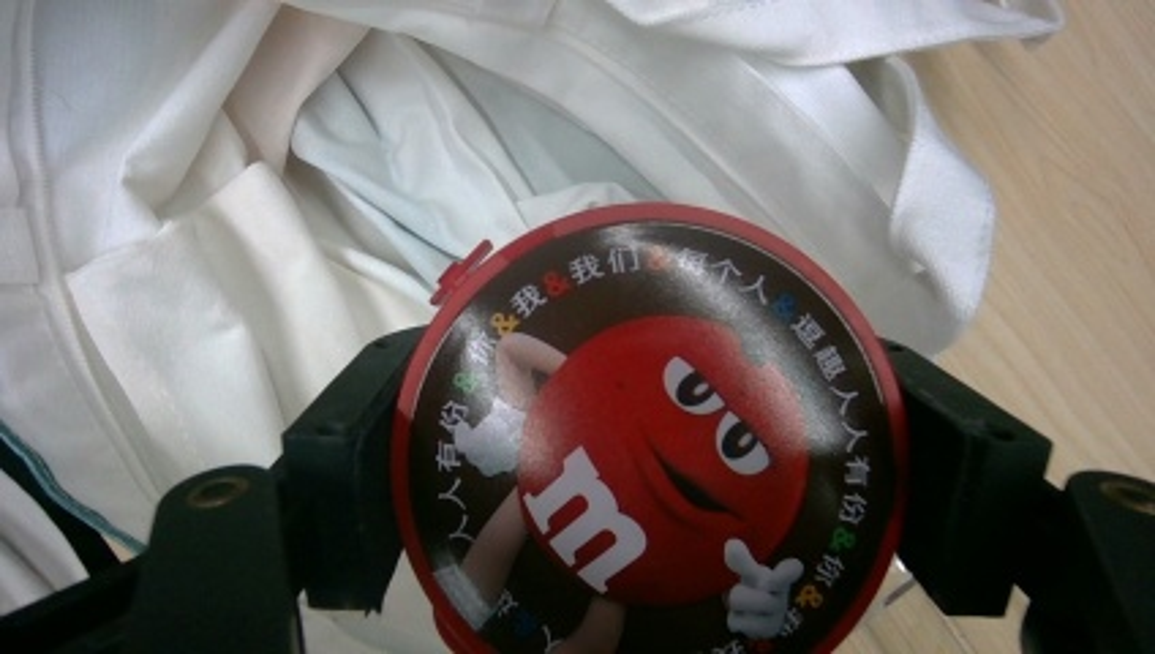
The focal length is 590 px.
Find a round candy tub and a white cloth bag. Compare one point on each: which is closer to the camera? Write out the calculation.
Round candy tub: pixel (649, 431), depth ≈ 6.7 cm
White cloth bag: pixel (205, 232), depth ≈ 20.9 cm
Compare the depths: 6.7 < 20.9
Closer to the camera: round candy tub
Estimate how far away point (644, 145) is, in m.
0.22
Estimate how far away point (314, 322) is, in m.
0.22
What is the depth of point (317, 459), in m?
0.06
